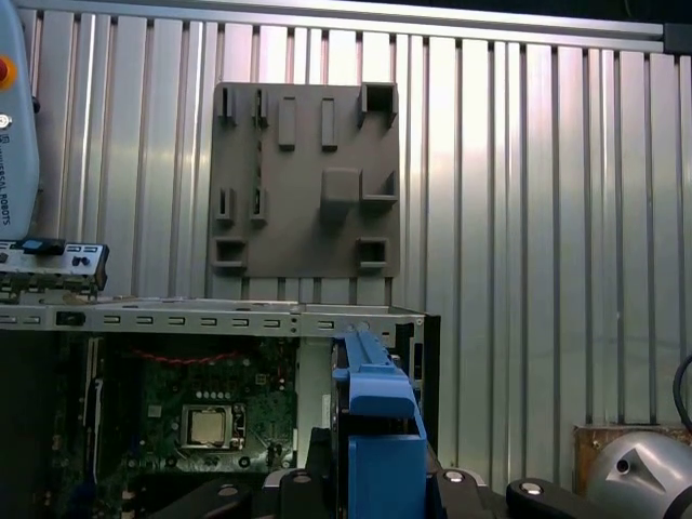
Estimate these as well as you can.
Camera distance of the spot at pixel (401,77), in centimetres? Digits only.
49.8

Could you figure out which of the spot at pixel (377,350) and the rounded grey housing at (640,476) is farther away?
rounded grey housing at (640,476)

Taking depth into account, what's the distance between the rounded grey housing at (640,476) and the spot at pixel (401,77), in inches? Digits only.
19.7

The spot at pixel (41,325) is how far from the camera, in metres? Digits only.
0.288

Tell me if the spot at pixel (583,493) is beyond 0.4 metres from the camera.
yep

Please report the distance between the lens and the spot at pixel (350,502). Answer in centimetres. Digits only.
10.7

